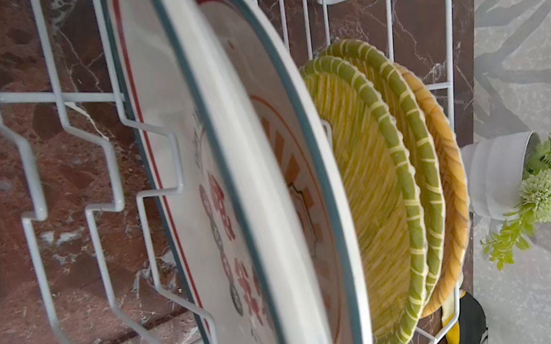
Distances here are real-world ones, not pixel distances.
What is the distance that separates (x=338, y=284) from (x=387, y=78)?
0.13 m

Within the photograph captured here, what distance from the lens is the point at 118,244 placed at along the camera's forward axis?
23.4 cm

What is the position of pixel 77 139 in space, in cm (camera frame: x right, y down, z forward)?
(-10.6, -1.4, 22.5)

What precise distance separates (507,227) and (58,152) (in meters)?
0.47

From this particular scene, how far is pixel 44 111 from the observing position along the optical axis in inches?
8.52

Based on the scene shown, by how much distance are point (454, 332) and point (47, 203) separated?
1.847 ft

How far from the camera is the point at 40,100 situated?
0.707 feet

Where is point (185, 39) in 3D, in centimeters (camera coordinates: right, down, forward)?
(-1.2, -1.8, 5.9)

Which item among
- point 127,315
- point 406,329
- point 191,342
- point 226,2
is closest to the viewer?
point 226,2

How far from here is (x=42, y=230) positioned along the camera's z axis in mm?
213

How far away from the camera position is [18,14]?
21.2 cm

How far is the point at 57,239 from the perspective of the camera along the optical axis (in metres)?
0.22

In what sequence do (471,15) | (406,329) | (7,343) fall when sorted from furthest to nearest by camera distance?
1. (471,15)
2. (7,343)
3. (406,329)

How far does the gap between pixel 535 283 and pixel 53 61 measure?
0.77 meters

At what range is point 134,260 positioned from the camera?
0.24 metres

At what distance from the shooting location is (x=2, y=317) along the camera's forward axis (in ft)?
0.66

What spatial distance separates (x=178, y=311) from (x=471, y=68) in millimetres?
589

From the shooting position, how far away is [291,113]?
9.0 centimetres

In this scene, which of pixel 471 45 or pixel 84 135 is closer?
pixel 84 135

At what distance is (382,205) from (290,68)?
121 millimetres

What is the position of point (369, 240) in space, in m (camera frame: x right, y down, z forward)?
(0.057, 0.039, 0.206)

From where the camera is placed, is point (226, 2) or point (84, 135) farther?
point (84, 135)

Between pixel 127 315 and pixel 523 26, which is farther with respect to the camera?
pixel 523 26
